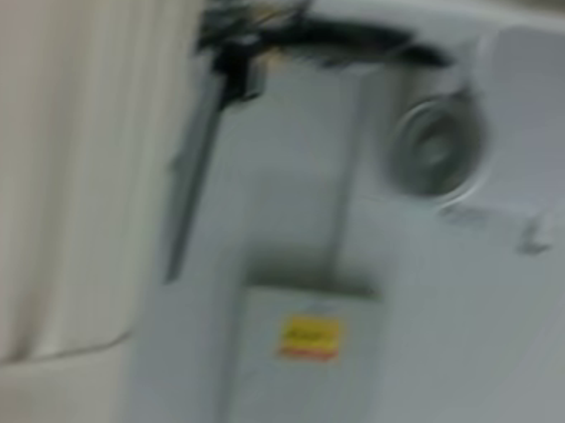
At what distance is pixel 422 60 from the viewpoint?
1.639 meters

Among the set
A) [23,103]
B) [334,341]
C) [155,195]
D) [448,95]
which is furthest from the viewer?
[334,341]

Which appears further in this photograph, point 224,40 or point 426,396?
point 426,396

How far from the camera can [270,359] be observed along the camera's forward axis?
3.268 meters

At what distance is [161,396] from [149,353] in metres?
0.177

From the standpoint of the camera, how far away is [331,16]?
4.849ft

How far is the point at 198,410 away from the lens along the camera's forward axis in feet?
10.850

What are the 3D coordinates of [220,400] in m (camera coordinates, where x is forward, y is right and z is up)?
(3.303, -0.239, -0.726)

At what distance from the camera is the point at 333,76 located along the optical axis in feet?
10.238

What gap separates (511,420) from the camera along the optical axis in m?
3.332

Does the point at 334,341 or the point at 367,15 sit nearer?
the point at 367,15

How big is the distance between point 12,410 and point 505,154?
8.295 ft

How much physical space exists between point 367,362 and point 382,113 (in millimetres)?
930

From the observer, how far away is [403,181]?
3.111 metres

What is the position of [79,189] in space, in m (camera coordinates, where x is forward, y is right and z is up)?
(0.685, -0.158, 0.017)

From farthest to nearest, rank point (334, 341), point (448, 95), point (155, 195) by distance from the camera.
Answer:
point (334, 341), point (448, 95), point (155, 195)

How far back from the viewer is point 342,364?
3279 millimetres

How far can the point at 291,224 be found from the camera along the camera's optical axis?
10.497 ft

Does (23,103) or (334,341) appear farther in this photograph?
(334,341)

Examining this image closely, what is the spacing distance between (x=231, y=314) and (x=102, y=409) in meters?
2.500

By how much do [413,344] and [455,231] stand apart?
0.458m

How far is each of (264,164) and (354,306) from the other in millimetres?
628

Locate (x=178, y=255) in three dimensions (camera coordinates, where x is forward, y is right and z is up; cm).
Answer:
(165.8, -19.8, -8.5)
